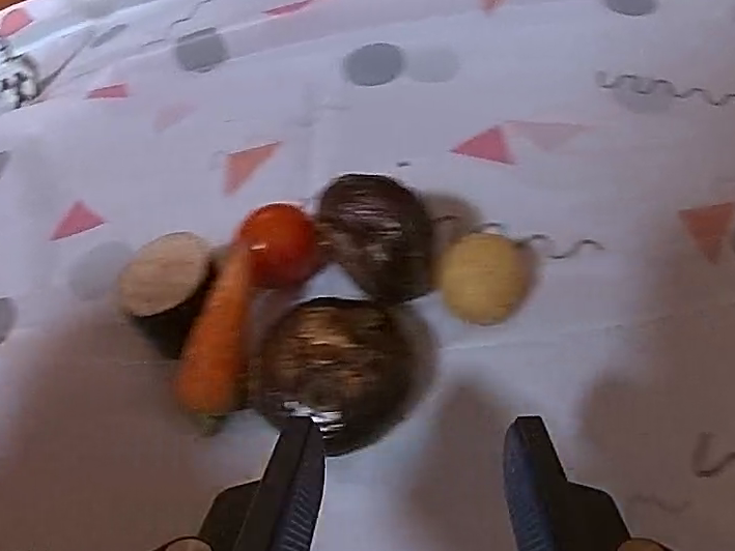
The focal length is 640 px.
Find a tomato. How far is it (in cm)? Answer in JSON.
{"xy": [280, 245], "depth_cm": 20.6}
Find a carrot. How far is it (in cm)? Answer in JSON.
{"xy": [219, 341], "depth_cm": 18.0}
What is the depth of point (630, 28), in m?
0.294
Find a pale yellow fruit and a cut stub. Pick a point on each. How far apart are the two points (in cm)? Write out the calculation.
Pale yellow fruit: pixel (480, 274), depth ≈ 18.7 cm
Cut stub: pixel (166, 288), depth ≈ 19.2 cm
Offset in the image plane ≈ 9.8 cm
Depth offset = 19.2 − 18.7 = 0.5 cm
Distance = √(offset in the image plane² + depth offset²) = √(9.8² + 0.5²) = 9.8 cm
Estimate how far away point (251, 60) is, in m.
0.321
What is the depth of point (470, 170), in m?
0.247
